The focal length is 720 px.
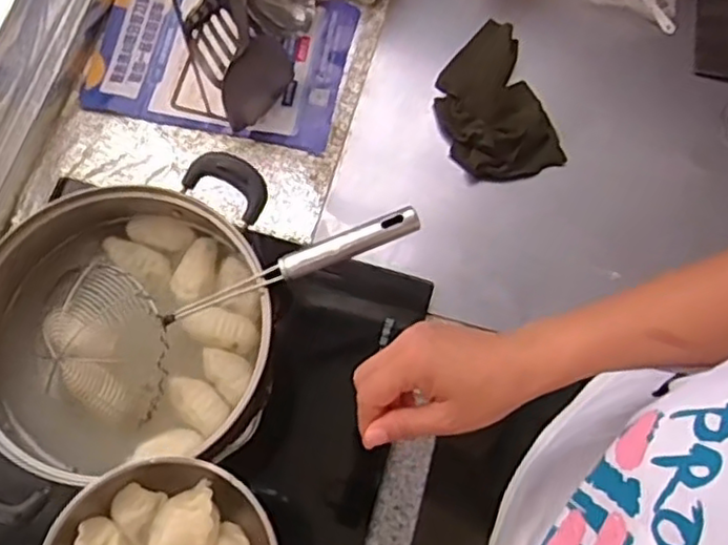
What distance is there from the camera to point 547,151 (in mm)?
784

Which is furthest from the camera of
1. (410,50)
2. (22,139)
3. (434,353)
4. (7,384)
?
(410,50)

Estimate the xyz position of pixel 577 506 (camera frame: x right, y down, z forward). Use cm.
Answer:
(12.2, 13.4, 40.7)

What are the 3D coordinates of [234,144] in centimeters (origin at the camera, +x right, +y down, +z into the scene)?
(-14.1, -14.0, 78.4)

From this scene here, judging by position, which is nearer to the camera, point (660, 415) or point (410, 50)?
point (660, 415)

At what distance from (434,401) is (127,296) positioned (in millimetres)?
263

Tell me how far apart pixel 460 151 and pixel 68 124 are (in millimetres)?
430

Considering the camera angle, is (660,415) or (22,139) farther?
(22,139)

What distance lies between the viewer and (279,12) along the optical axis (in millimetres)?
725

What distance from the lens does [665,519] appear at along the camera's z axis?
32.4cm

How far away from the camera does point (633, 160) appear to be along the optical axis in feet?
2.627

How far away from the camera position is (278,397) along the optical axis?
87.3 centimetres

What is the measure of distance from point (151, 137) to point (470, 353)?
49.3cm

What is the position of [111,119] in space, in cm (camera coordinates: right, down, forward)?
(-27.9, -17.0, 79.8)

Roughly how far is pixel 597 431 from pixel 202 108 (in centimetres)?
53.6

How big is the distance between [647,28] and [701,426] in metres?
0.669

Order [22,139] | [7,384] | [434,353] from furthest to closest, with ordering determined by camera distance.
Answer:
[22,139]
[7,384]
[434,353]

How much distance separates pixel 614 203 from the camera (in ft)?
2.571

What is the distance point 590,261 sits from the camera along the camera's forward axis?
76.1 cm

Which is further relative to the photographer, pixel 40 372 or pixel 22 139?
pixel 22 139

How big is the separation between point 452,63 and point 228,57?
259 millimetres

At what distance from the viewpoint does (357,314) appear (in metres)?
0.887

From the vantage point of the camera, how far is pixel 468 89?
79.3cm
